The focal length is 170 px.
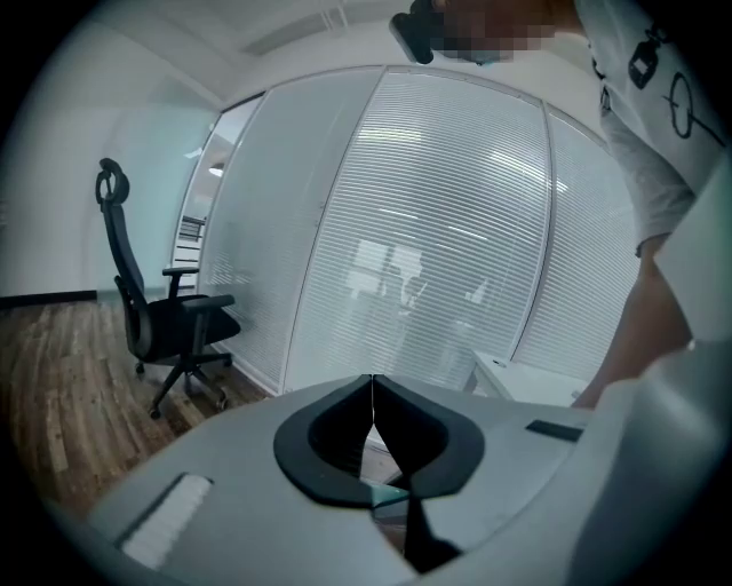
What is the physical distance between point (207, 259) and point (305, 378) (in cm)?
125.8

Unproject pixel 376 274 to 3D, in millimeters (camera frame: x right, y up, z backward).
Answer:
(45, 82, -796)

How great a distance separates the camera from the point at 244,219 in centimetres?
99.4

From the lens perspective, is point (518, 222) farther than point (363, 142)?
No

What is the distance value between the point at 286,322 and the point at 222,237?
882mm

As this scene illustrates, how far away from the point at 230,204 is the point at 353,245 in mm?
1097

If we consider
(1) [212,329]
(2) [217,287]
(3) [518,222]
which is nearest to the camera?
(3) [518,222]

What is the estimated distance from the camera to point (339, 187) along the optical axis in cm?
82.0

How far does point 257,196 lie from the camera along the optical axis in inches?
37.69

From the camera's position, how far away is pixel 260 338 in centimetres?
100.0

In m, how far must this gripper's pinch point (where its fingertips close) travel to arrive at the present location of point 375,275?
0.701

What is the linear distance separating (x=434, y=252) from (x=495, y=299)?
1.160ft

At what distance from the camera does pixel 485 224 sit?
66.6 centimetres

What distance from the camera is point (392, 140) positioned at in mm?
737

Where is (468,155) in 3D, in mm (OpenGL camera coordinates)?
(504, 682, -654)

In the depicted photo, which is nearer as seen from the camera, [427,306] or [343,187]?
[427,306]

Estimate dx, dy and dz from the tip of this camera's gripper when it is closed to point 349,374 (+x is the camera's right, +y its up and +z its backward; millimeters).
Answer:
(-101, -384, -742)

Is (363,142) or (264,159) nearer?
(363,142)

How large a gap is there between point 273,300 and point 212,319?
372 millimetres

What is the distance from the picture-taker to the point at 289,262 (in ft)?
2.972

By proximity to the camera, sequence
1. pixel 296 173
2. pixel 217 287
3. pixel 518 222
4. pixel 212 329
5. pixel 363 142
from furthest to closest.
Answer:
pixel 217 287
pixel 296 173
pixel 363 142
pixel 212 329
pixel 518 222

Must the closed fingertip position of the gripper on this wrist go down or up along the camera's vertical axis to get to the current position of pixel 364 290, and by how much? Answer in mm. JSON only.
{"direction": "up", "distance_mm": 61}

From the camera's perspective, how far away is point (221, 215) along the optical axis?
1.064m

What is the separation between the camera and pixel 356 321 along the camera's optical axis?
830mm

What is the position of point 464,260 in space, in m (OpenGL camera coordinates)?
(0.432, 0.139, -0.699)

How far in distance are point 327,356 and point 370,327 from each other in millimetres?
292

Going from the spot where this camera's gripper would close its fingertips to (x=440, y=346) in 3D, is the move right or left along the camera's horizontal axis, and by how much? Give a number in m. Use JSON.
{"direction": "right", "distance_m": 0.329}
